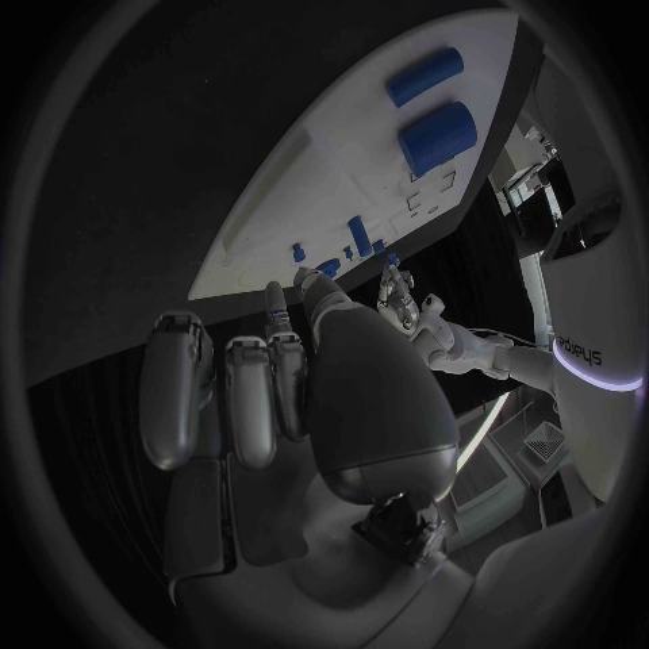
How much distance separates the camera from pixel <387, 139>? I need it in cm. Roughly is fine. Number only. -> 11
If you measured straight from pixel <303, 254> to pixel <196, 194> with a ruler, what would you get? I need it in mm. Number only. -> 120
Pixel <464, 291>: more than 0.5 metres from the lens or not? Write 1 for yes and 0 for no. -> 1
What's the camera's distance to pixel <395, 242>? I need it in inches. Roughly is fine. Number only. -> 17
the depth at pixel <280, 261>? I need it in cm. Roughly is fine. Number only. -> 25
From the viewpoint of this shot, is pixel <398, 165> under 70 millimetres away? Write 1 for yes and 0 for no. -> 0
